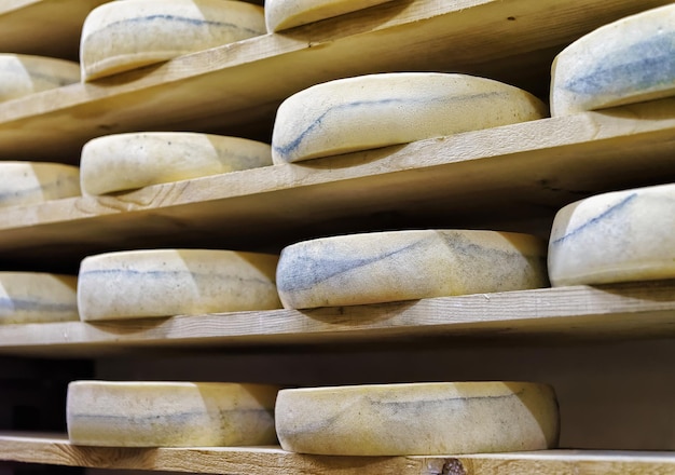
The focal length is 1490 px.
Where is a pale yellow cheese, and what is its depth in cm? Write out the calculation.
Position in the image: (417, 419)
Endpoints: (277, 421), (558, 417)
Span in the image = √((558 − 277)² + (421 − 417)²) = 281 px
Physical span ≈ 35.0 cm
Distance = focal length × physical span ÷ span in the image = 1490 × 35.0 ÷ 281 = 185.6 cm
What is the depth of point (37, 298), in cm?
233.8
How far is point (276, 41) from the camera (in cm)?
205.4
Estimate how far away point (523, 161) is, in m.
1.869
